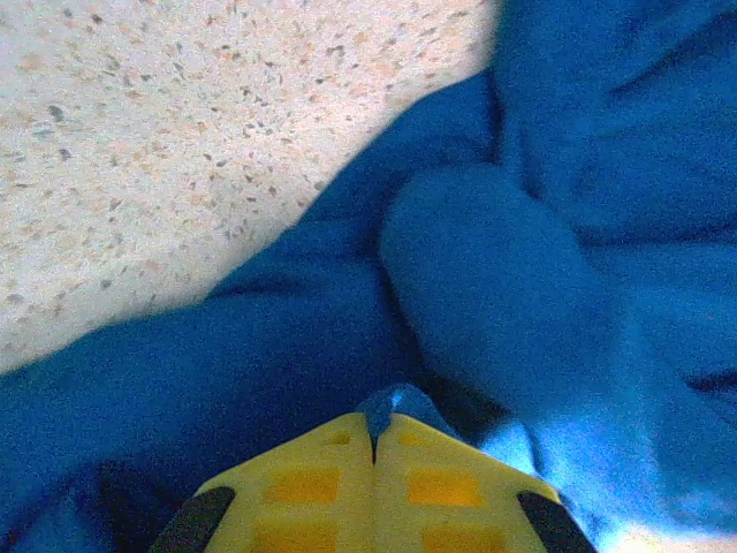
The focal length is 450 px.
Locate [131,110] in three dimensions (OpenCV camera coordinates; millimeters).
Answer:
(-72, -50, 134)

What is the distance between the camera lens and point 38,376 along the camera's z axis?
0.13m

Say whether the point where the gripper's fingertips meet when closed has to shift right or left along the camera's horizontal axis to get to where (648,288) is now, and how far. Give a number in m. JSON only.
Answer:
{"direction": "right", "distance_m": 0.096}

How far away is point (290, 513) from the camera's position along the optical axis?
5.8 centimetres

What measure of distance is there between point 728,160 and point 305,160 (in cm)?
15.3

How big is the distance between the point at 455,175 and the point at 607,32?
0.259 ft

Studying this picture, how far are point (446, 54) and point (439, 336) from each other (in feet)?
0.32

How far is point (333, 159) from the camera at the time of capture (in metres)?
0.15

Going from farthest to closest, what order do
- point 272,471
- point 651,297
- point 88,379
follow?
point 651,297, point 88,379, point 272,471

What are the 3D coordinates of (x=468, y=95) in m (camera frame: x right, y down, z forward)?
(0.034, -0.062, 0.152)

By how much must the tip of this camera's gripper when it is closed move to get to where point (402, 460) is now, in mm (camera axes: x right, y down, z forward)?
(4, -5, -22)

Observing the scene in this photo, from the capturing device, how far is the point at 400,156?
0.15 metres

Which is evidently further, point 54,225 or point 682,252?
point 682,252

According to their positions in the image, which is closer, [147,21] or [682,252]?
[147,21]

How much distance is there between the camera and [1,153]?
0.13 metres

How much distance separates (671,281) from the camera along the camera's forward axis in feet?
0.51

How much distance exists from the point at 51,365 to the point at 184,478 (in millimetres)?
53

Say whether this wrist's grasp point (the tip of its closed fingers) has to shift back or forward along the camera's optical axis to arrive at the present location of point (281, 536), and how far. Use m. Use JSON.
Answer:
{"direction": "back", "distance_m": 0.035}

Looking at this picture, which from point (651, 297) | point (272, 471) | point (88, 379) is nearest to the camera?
point (272, 471)

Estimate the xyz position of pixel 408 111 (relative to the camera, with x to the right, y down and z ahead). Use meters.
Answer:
(0.013, -0.055, 0.151)

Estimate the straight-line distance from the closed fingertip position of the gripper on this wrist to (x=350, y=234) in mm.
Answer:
70

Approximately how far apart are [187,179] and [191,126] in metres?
0.02

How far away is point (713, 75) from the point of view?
158mm

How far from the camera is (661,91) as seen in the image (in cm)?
16.0

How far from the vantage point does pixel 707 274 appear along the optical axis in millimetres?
155

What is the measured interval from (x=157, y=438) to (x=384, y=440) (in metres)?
0.08

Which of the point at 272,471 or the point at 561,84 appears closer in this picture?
the point at 272,471
